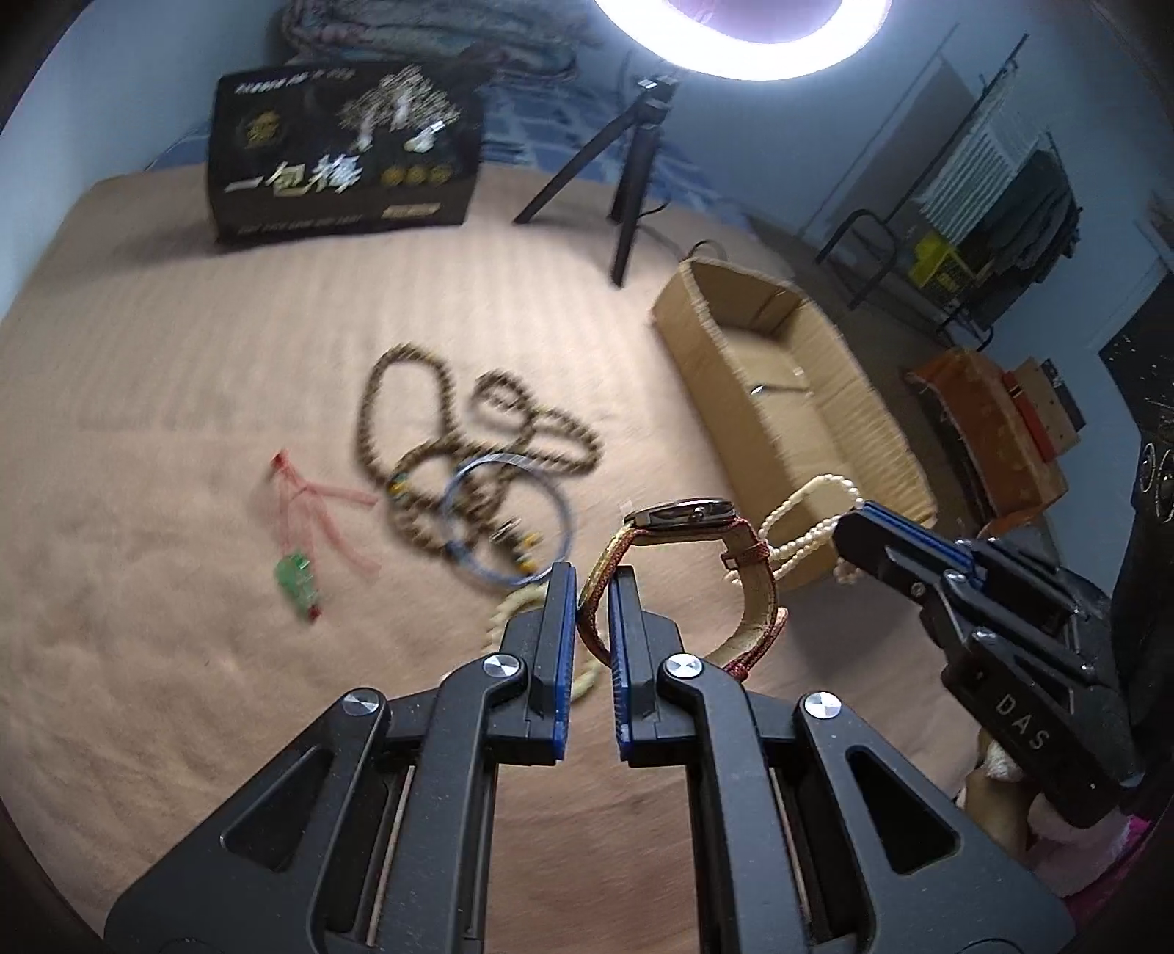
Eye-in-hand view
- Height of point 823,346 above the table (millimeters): 49
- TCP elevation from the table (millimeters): 94
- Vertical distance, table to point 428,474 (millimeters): 0
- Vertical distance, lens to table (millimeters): 214
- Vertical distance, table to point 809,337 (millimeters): 43
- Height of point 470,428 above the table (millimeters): 0
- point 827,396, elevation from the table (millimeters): 25
